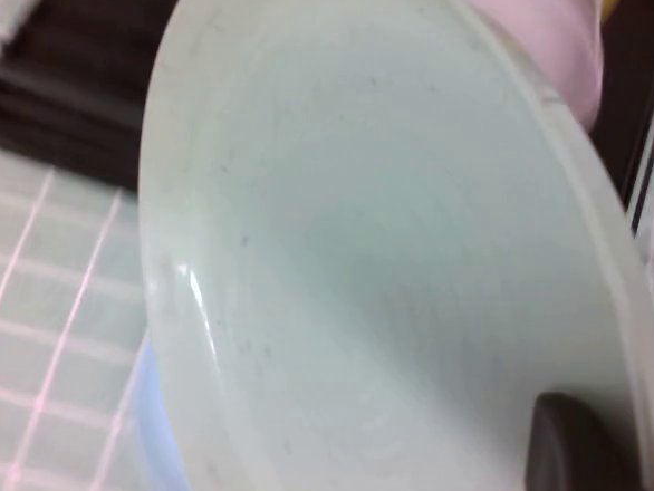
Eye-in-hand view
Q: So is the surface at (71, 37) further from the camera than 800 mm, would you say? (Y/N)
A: N
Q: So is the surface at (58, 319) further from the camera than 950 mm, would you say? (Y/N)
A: N
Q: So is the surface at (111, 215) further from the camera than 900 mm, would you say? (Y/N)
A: N
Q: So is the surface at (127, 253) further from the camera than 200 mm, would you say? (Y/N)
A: Y
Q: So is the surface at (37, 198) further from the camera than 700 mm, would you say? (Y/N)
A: N
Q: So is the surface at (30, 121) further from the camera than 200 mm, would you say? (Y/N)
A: Y
